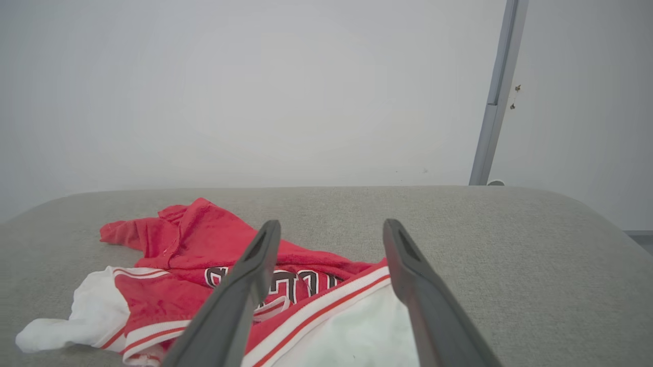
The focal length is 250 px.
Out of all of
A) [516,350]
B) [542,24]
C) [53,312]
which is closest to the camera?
[516,350]

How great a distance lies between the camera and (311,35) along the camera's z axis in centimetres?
46.3

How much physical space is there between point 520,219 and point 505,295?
13.8 cm

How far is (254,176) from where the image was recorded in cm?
61.8

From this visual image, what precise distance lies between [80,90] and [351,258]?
720 millimetres

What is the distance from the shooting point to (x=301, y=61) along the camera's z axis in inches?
19.14

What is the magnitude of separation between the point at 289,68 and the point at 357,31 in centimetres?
14.3

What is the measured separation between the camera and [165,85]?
0.532 meters

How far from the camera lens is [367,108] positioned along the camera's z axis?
0.514m

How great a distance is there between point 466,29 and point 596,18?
265 millimetres

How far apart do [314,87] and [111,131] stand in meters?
0.507

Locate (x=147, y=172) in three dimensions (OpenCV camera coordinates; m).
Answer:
(-0.453, -0.028, 0.637)

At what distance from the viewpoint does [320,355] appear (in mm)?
168

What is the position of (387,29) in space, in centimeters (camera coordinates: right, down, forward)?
(11.4, -27.6, 44.7)

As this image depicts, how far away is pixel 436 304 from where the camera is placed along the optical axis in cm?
7.0

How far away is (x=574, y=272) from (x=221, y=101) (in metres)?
0.618

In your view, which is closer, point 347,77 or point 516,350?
point 516,350

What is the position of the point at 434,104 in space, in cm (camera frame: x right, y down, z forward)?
(21.8, -15.5, 49.4)

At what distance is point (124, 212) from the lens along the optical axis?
43.7cm

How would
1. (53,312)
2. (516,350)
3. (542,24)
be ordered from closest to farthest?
(516,350) → (53,312) → (542,24)

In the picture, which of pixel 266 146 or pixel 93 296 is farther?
pixel 266 146

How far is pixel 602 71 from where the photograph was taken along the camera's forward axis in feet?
1.551

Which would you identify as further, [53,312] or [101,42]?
[101,42]
